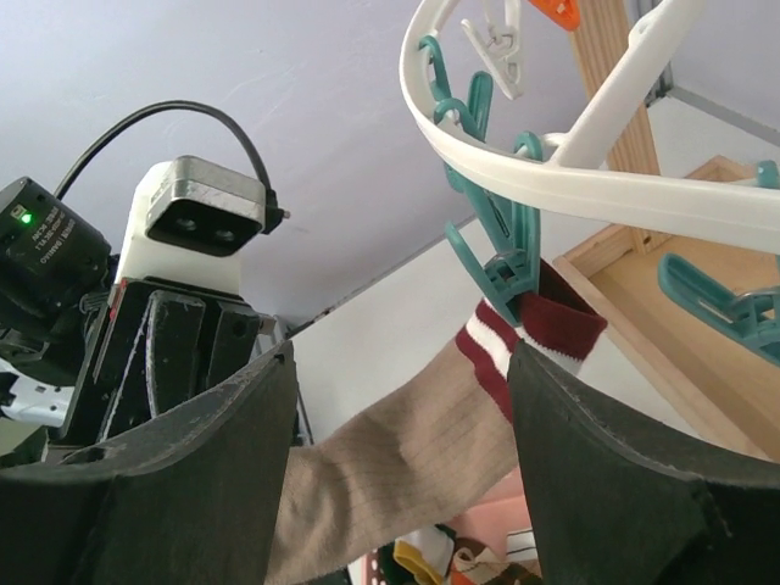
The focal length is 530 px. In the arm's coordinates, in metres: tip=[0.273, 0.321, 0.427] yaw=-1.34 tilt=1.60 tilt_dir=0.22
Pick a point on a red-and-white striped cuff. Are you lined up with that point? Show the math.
Red-and-white striped cuff: pixel (564, 326)
Going straight down, the gripper lands at: (505, 471)
Gap right in the picture ≈ 0.041 m
Gap up in the picture ≈ 0.028 m
Picture right, in the arm's axes = (cos(yaw), sin(yaw)) = (cos(-1.34), sin(-1.34)) = (0.229, -0.973)
Picture up, in the arm's axes = (-sin(yaw), cos(yaw)) = (0.973, 0.229)
Move = gap right × picture right + gap up × picture up = 0.041 × (0.229, -0.973) + 0.028 × (0.973, 0.229) = (0.037, -0.033) m
Goal = tip + move = (0.273, 0.321) + (0.037, -0.033) = (0.310, 0.288) m
Length of the move = √(0.037² + (-0.033)²) = 0.050 m
Lined up (within 0.02 m)? 0.050 ≥ 0.02, so no
